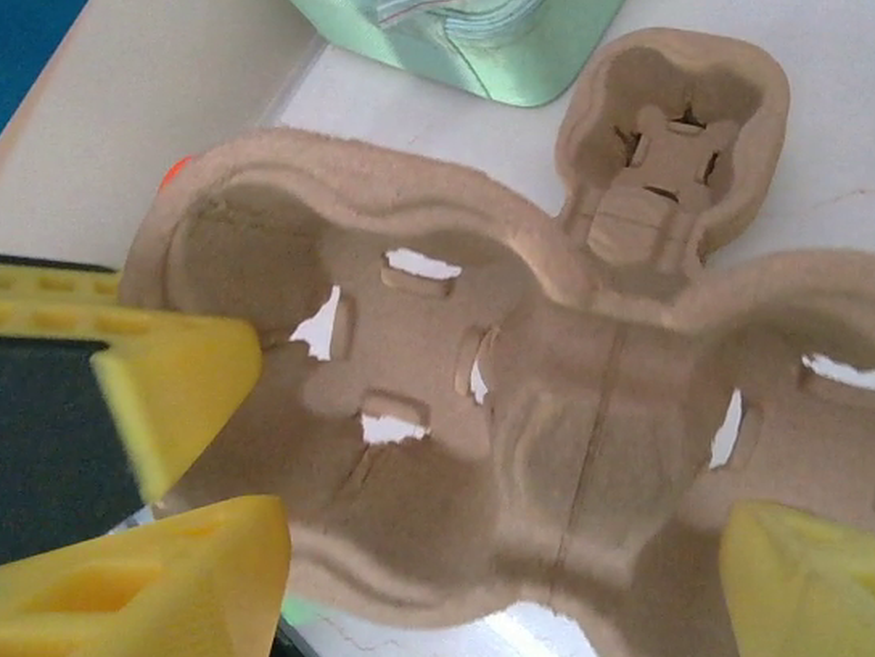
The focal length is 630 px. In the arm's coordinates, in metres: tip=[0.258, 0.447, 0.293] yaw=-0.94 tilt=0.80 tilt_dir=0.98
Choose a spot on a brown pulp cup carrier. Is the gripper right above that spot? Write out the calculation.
Brown pulp cup carrier: pixel (581, 416)
Spot straight below the gripper: (563, 517)
Gap right in the picture ≈ 0.006 m
Gap up in the picture ≈ 0.019 m
Picture right, in the arm's axes = (cos(yaw), sin(yaw)) = (cos(-0.94), sin(-0.94)) = (0.590, -0.808)
Picture up, in the arm's axes = (-sin(yaw), cos(yaw)) = (0.808, 0.590)
Move = gap right × picture right + gap up × picture up = 0.006 × (0.590, -0.808) + 0.019 × (0.808, 0.590) = (0.019, 0.006) m
Target = tip + move = (0.258, 0.447) + (0.019, 0.006) = (0.277, 0.453) m
Distance to move = √(0.019² + 0.006²) = 0.01992 m
Lined up (within 0.02 m)? 0.01992 < 0.02, so yes
